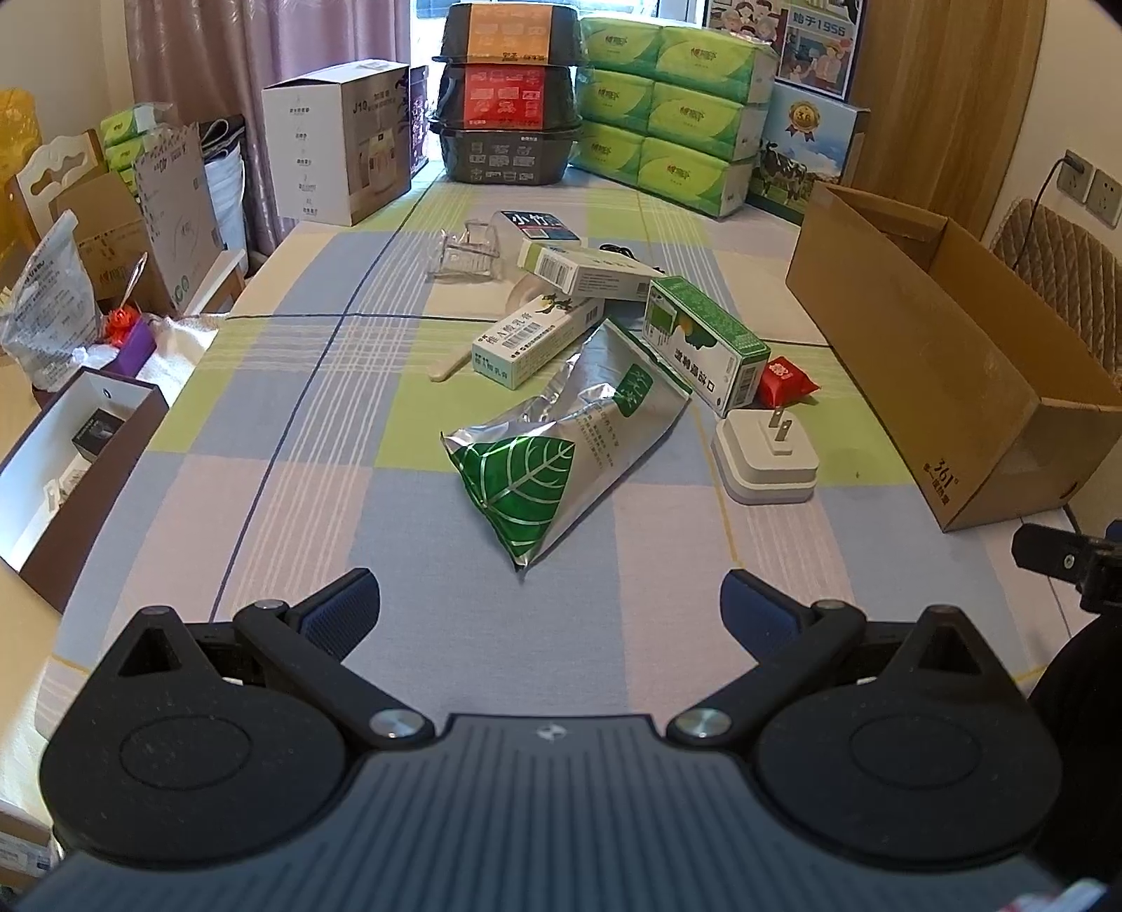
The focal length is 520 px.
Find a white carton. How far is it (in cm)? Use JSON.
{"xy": [524, 340], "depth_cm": 37.5}
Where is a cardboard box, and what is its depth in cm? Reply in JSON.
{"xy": [995, 403], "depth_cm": 24.7}
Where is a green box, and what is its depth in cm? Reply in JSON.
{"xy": [722, 128], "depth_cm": 54.0}
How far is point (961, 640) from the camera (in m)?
0.066
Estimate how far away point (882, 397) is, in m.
0.374
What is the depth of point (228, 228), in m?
1.248
